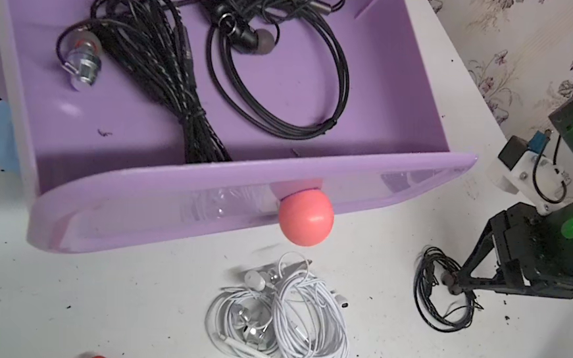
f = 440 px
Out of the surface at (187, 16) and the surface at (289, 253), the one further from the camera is the surface at (289, 253).
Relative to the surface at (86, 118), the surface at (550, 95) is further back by 51.8 centimetres.
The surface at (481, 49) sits 79.5 centimetres from the camera.
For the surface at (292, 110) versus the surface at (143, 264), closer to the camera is the surface at (292, 110).
